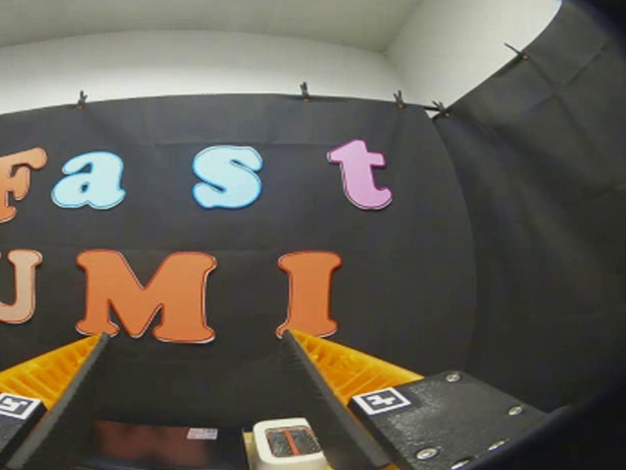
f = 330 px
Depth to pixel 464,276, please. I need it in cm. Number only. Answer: 85.3
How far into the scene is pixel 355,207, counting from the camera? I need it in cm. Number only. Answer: 78.8
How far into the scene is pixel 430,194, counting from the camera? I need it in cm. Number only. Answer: 87.8
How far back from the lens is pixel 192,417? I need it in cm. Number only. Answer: 58.7
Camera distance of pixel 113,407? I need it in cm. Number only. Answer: 53.9
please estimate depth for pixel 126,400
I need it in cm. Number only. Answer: 55.1
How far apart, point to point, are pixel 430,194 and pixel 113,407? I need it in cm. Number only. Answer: 98.3
